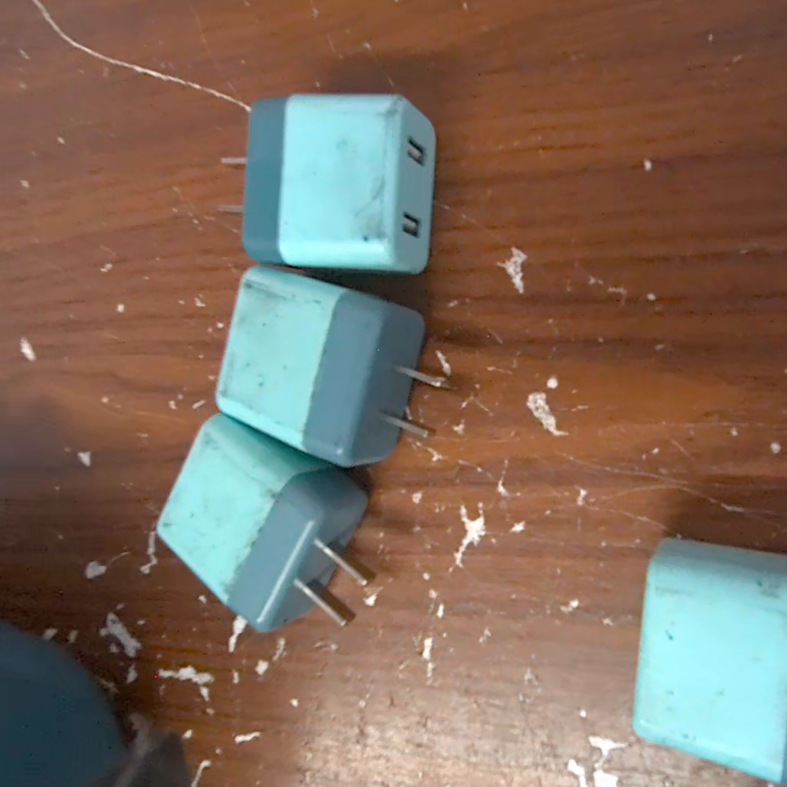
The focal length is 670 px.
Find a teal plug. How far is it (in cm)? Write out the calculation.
Location: (338, 194)
Opposite edges: (246, 175), (432, 186)
Size in pixels = sqrt((432 - 246)^2 + (186 - 175)^2) = 186 px
True size: about 5.0 cm
Distance = focal length * true size / size in pixels = 670 * 5.0 / 186 = 18.0 cm
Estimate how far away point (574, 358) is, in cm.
18.2
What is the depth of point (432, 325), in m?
0.194
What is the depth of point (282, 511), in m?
0.179
